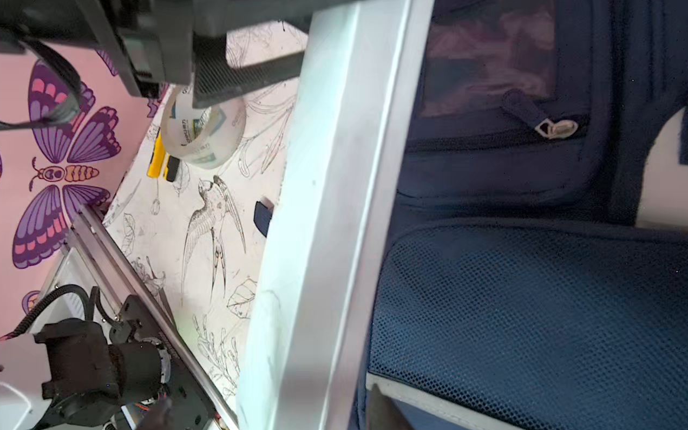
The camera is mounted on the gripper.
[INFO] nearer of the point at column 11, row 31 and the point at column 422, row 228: The point at column 11, row 31
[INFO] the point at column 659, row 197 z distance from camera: 21.1 centimetres
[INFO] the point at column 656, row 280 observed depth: 19.9 centimetres
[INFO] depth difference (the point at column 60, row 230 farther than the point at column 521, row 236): 31.6 centimetres
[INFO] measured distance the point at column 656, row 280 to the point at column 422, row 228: 10.3 centimetres
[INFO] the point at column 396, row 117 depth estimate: 12.0 centimetres
